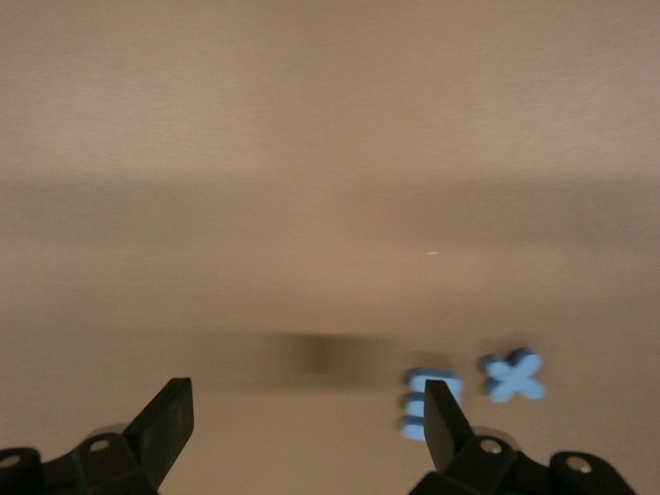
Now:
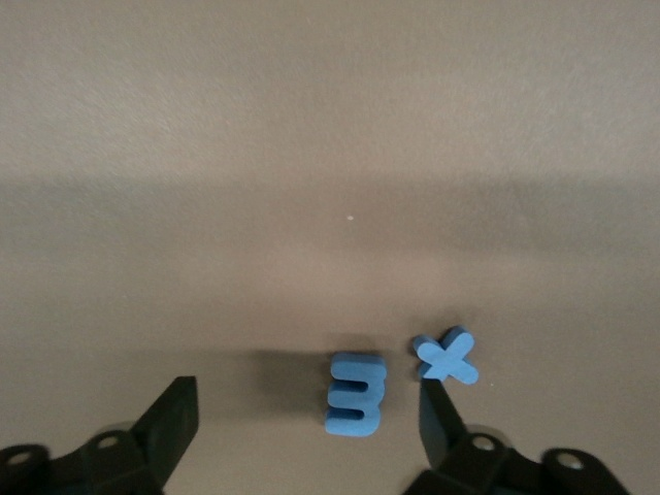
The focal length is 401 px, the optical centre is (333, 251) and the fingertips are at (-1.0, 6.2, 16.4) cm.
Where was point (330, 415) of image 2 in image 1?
[410, 422]
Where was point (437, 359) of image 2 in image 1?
[507, 377]
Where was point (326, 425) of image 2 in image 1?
[404, 430]
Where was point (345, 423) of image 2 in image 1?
[420, 429]
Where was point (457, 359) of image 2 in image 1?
[524, 377]
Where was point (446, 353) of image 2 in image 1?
[514, 371]
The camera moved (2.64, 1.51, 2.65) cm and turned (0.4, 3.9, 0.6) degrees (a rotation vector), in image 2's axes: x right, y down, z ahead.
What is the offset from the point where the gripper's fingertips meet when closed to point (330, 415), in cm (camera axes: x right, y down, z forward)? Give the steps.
Match in image 1: (410, 422)
Lens distortion: small
With the camera's turn undone = (410, 422) rotated by (-0.4, -3.9, -0.6) degrees = (384, 423)
Disparity in x = 384 - 330 = 54 px
Pixels from centre = 384 - 333 = 51 px
Depth = (focal length × move right - pixels from centre × move ahead) / disparity = (401 × 2.64 - 51 × 2.65) / 54 = (1058.64 - 135.15) / 54 = 923.49 / 54 = 17.1 cm
Right of the camera = (x - centre x) × depth / focal length = (330 - 333) × 17.1 / 401 = -0.1 cm
Down from the camera = (y - centre y) × depth / focal length = (415 - 251) × 17.1 / 401 = 7.0 cm
From the fingertips = (right, down, depth) - fingertips = (-0.1, 7.0, 17.1) - (-1.0, 6.2, 16.4) = (0.9, 0.8, 0.7) cm
Between the fingers? maybe
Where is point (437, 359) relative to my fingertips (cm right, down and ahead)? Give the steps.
Match in image 1: (507, 377)
Lens distortion: small
With the camera's turn undone = (507, 377) rotated by (-0.4, -3.9, -0.6) degrees = (477, 375)
Disparity in x = 477 - 437 = 40 px
Pixels from centre = 477 - 333 = 144 px
Depth = (focal length × move right - pixels from centre × move ahead) / disparity = (401 × 2.64 - 144 × 2.65) / 40 = (1058.64 - 381.6) / 40 = 677.04 / 40 = 16.9 cm
Right of the camera = (x - centre x) × depth / focal length = (437 - 333) × 16.9 / 401 = 4.4 cm
Down from the camera = (y - centre y) × depth / focal length = (359 - 251) × 16.9 / 401 = 4.6 cm
From the fingertips = (right, down, depth) - fingertips = (4.4, 4.6, 16.9) - (-1.0, 6.2, 16.4) = (5.4, -1.6, 0.5) cm
Between the fingers? no
